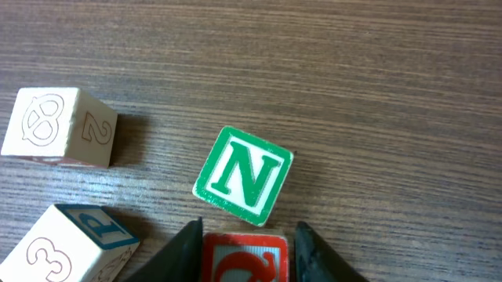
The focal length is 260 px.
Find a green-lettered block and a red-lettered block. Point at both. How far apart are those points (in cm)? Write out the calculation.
Green-lettered block: pixel (241, 178), depth ≈ 9.5 cm
Red-lettered block: pixel (245, 258), depth ≈ 8.4 cm
Gap across the image ≈ 2.5 cm
Depth gap = 9.5 - 8.4 = 1.1 cm
Straight-line distance = √(gap across the image² + depth gap²) = √(2.5² + 1.1²) = 2.7 cm
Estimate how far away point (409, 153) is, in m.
0.12
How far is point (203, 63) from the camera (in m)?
0.14
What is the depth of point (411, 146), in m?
0.12
